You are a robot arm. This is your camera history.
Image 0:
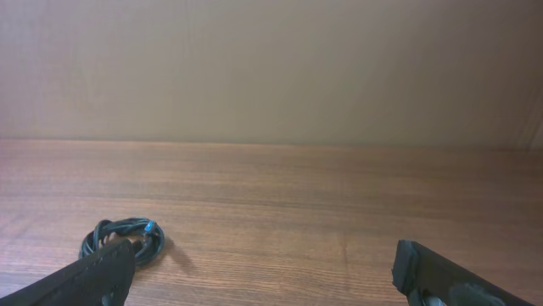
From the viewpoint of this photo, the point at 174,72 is 59.4 cm away.
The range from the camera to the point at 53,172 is 52.9 cm.
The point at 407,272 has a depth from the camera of 8.9 cm.
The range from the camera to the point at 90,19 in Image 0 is 55.9 cm.
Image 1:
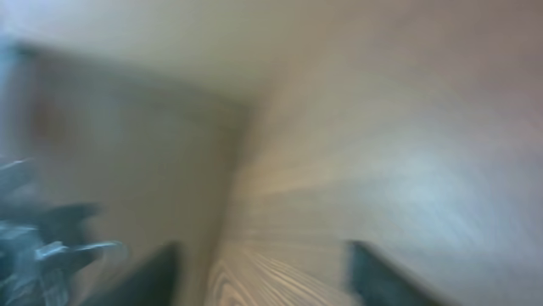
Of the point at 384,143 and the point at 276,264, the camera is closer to the point at 384,143.
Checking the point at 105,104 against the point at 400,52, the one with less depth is the point at 400,52.
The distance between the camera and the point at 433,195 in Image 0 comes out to 44.2 cm.
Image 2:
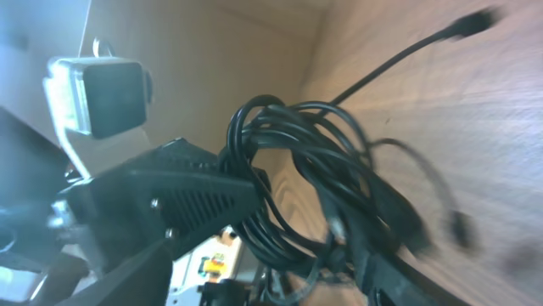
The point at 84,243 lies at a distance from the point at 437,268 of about 26.1 cm.
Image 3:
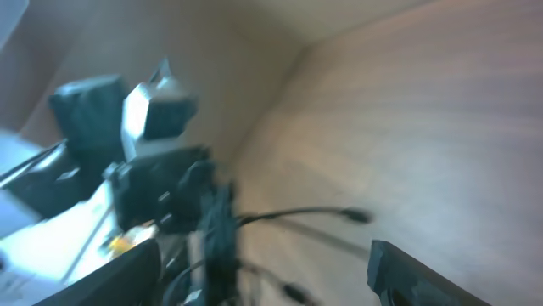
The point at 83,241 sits 225.6 cm from the camera.
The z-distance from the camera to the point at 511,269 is 22.5 cm.
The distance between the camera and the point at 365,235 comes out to 35.8 cm.
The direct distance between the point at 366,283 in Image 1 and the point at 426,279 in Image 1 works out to 17.2 cm.
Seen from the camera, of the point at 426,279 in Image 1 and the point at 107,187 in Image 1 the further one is the point at 107,187 in Image 1.
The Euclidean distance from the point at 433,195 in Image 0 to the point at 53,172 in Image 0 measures 69.3 cm.
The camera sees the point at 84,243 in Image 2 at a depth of 14.8 cm.
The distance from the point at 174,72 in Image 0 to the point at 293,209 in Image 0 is 39.6 cm.
